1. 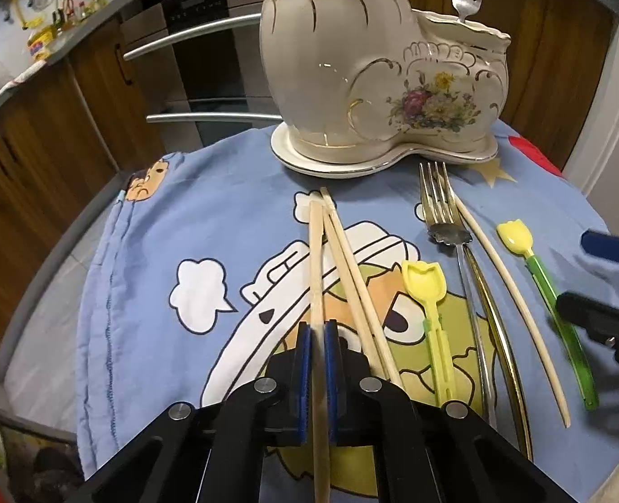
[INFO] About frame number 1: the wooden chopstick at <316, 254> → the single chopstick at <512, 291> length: 11.6 cm.
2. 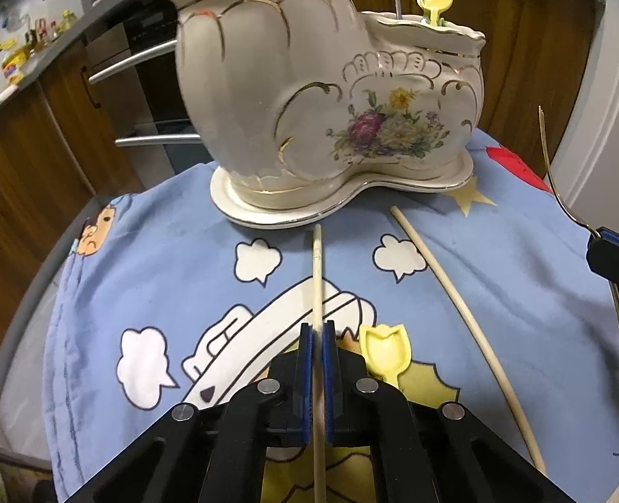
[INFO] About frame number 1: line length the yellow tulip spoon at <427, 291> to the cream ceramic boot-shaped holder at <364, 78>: 11.3 cm.
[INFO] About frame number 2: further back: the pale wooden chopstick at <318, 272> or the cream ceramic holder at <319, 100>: The pale wooden chopstick.
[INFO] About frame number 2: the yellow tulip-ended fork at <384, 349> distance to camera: 11.9 cm.
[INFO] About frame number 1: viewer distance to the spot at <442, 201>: 17.0 cm.
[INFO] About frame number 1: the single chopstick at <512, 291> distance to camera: 12.5 cm.
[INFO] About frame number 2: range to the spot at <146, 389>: 11.2 cm.
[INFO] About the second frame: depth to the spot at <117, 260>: 16.0 cm.
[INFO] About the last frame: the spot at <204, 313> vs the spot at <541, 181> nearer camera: The spot at <204, 313>.
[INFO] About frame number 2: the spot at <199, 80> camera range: 9.1 cm.
